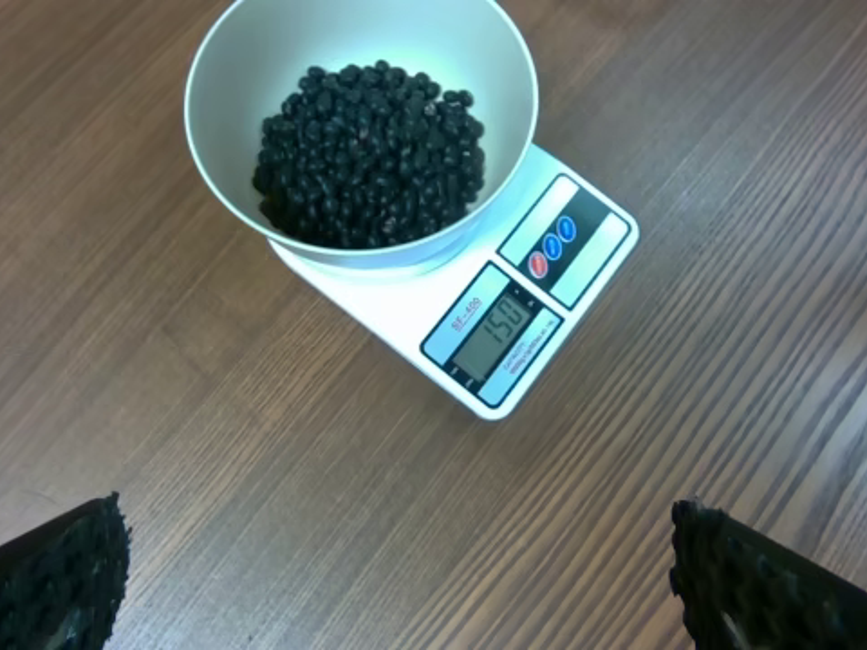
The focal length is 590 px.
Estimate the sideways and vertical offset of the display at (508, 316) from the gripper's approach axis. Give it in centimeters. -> Right: 5 centimeters, down: 7 centimeters.
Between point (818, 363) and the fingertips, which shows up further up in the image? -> Point (818, 363).
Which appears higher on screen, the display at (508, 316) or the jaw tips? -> The display at (508, 316).
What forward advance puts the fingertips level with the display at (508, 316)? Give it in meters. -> 0.23 meters.
